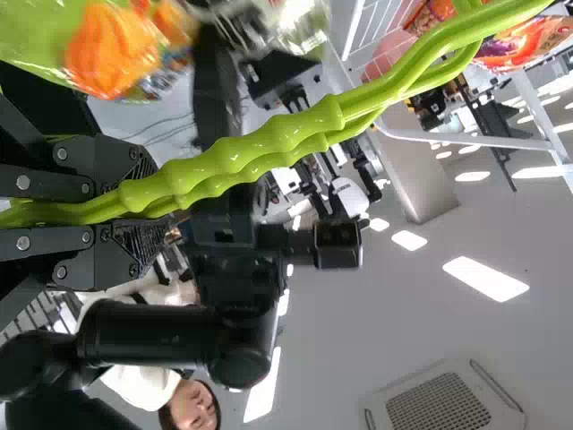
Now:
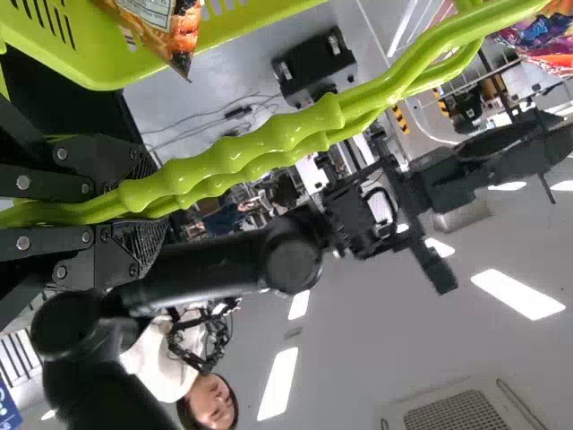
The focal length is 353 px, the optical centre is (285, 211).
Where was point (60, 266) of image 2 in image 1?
on the gripper
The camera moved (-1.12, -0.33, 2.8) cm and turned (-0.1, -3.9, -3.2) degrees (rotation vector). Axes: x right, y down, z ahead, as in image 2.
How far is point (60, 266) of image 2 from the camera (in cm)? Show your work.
In image 1: it moves with the camera, so can't triangulate
Estimated depth ~ 13.4 cm
